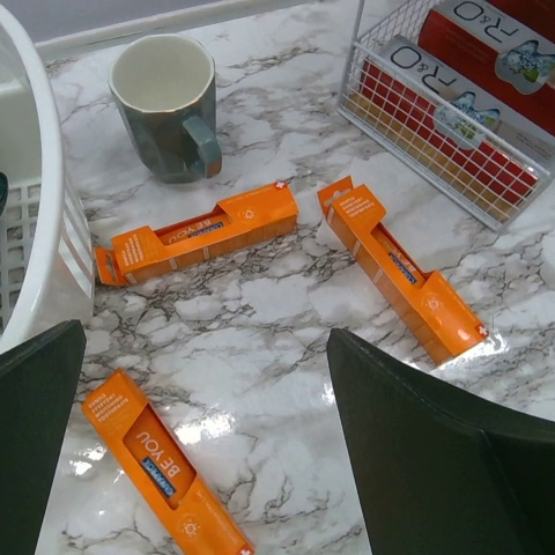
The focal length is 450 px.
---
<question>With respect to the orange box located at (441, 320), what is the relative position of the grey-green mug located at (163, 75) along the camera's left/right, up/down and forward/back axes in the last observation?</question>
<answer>left: 21.3cm, up: 19.7cm and forward: 2.7cm</answer>
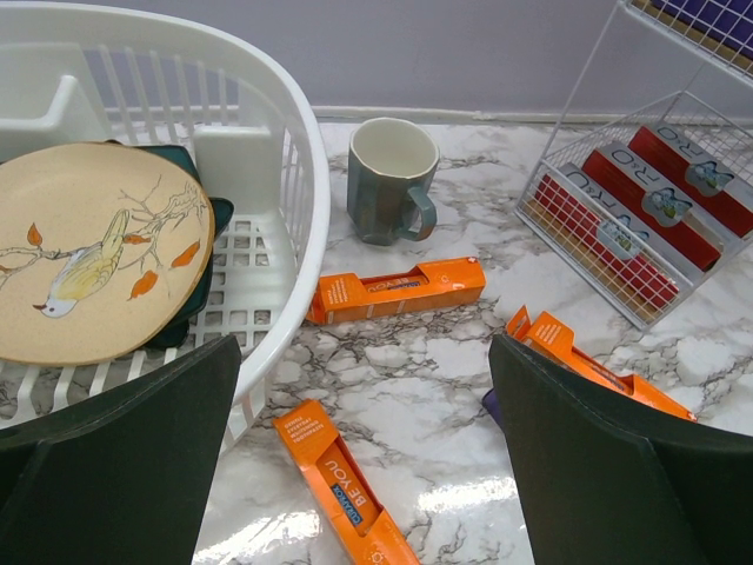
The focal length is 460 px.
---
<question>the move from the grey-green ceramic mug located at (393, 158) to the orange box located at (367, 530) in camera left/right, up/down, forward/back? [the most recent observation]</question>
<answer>left: 2.2cm, down: 29.5cm and back: 13.2cm</answer>
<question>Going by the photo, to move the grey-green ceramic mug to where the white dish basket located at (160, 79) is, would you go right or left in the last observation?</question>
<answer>left</answer>
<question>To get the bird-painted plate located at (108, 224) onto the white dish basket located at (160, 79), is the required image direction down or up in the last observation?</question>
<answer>up</answer>
